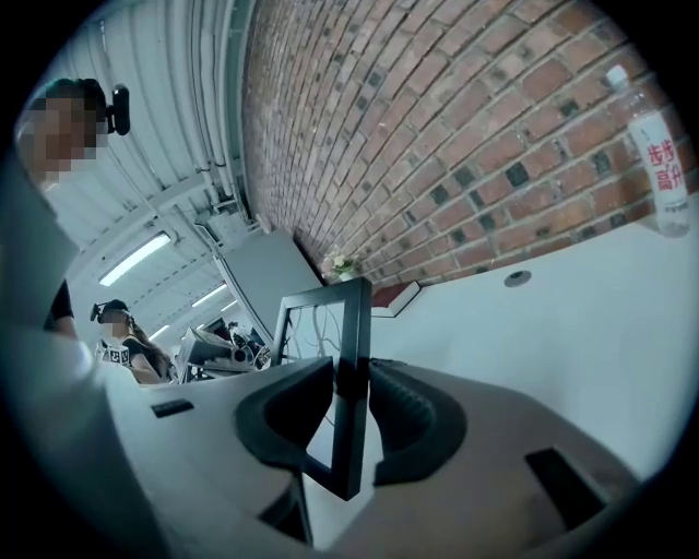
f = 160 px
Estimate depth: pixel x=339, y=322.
It's 11.7 cm away.
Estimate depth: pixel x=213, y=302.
It's 444.6 cm away.
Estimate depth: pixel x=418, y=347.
It's 29.8 cm away.
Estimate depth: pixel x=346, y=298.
It's 12.1 cm away.
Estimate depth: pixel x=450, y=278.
It's 46.8 cm away.
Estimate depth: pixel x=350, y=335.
It's 11.1 cm away.
